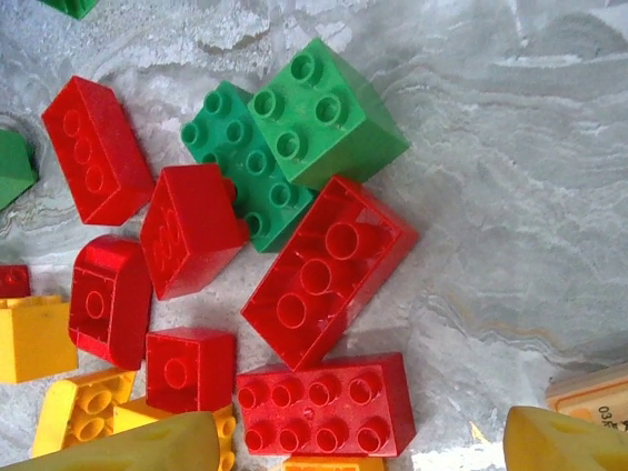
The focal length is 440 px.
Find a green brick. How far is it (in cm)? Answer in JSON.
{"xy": [325, 121], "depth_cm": 12.7}
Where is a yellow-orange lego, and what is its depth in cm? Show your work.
Location: (38, 349)
Endpoints: (34, 296), (39, 376)
Span in pixels = √((39 - 34)² + (376 - 296)²) = 80 px
True span ≈ 4.2 cm
Distance = focal length · true span / span in pixels = 440 · 4.2 / 80 = 23.1 cm
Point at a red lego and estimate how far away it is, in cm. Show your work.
Location: (102, 161)
Endpoints: (70, 79), (125, 220)
Span in pixels = √((125 - 70)² + (220 - 79)²) = 151 px
True span ≈ 6.9 cm
Distance = focal length · true span / span in pixels = 440 · 6.9 / 151 = 20.1 cm
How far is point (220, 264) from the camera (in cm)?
16.4
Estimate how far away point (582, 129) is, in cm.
13.3
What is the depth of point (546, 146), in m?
0.137
